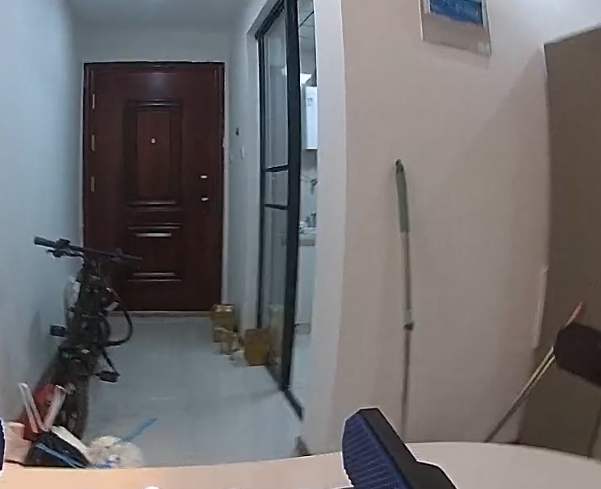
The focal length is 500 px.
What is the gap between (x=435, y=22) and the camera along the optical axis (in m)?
1.667

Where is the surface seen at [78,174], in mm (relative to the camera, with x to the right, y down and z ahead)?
(-1750, -584, 3665)

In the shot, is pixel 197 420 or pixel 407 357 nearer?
pixel 407 357

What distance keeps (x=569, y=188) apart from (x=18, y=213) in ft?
7.737

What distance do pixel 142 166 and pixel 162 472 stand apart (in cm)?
372.5

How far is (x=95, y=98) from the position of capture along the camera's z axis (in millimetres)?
3771

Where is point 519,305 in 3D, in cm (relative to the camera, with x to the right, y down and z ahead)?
(90.3, 22.4, 187.2)

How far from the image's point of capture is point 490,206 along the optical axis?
178.8cm

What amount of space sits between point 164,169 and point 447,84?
9.331 ft

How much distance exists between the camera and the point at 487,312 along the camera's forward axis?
71.81 inches

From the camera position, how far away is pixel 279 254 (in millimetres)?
2853

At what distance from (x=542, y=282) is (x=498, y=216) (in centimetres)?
37.3

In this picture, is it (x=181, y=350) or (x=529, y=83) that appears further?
(x=181, y=350)

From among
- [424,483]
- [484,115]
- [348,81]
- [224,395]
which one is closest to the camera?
[424,483]

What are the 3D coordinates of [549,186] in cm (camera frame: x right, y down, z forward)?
(105.3, -24.6, 187.2)

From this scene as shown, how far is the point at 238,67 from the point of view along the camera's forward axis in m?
3.655

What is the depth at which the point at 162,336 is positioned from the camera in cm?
346.8

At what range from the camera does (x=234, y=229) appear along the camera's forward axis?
3.911 meters

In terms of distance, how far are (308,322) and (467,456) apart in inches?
82.98

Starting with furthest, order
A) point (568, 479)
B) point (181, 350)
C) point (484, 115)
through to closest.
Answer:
point (181, 350) > point (484, 115) > point (568, 479)

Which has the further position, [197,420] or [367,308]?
[197,420]

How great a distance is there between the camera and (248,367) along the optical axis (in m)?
3.000

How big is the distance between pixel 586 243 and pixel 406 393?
89.9 centimetres
